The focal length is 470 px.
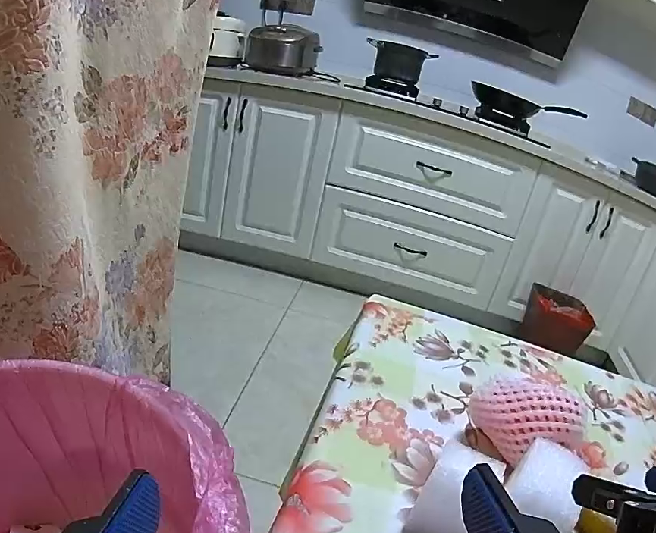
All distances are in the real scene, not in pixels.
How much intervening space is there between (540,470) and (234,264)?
69.51 inches

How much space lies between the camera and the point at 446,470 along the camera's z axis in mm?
255

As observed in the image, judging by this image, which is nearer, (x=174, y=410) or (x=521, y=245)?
(x=174, y=410)

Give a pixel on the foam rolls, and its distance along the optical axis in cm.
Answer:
(439, 500), 25.4 cm

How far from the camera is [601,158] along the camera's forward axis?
76.41 inches

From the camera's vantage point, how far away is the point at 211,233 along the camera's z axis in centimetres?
189.0

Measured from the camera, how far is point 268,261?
6.259 feet

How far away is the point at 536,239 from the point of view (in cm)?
164.3

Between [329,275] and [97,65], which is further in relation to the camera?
[329,275]

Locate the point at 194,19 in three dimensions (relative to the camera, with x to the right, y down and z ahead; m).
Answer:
(-0.148, -0.293, 0.474)

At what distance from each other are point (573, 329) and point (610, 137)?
1.051 metres

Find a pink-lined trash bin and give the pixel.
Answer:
(10, 484)

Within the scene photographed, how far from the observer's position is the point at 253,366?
1362 mm

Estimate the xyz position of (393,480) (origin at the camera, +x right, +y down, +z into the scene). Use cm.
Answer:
(5.0, 15.5, 31.5)

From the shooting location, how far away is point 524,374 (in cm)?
48.4

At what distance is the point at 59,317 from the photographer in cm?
32.2

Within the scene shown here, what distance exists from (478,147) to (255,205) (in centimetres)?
86.3

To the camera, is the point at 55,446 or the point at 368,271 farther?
the point at 368,271

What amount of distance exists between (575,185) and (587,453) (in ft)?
4.640
